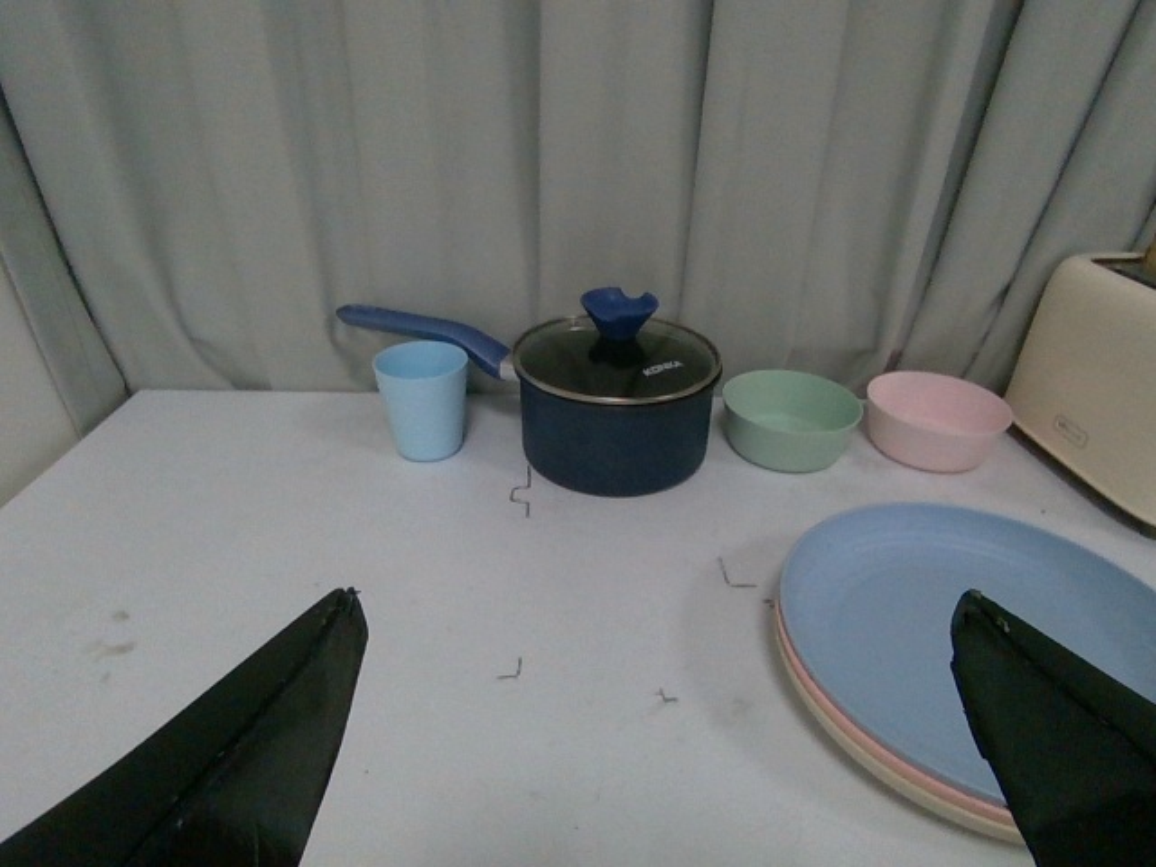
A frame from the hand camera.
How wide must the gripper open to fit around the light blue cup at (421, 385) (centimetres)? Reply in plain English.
The real-world width of the light blue cup at (421, 385) is close to 6.4 cm.
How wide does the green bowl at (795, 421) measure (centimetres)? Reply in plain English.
The width across the green bowl at (795, 421) works out to 11.3 cm.
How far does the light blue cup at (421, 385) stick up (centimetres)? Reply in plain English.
In this pose, the height of the light blue cup at (421, 385) is 8.5 cm.
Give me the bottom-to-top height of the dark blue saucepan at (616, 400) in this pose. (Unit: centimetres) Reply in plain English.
As it sits, the dark blue saucepan at (616, 400) is 13.7 cm tall.
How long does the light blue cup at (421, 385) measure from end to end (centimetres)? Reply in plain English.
The maximum extent of the light blue cup at (421, 385) is roughly 10.4 cm.
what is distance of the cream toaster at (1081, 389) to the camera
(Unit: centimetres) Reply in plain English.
The cream toaster at (1081, 389) lies at roughly 58.9 cm from the camera.
